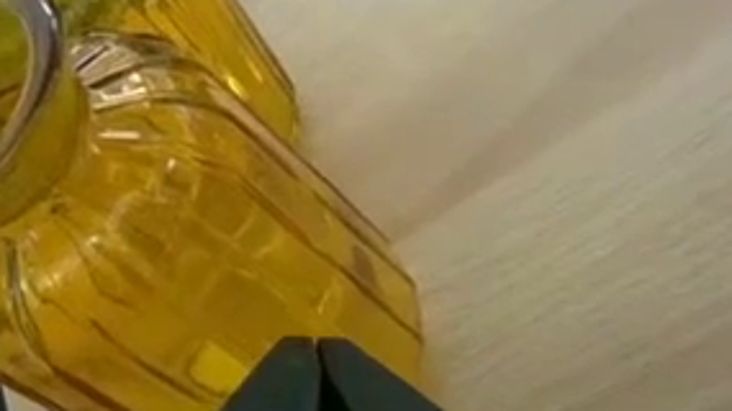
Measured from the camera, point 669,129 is 18.7 cm away.
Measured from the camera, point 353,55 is 22.2 cm away.
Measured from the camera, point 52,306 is 10.5 cm away.
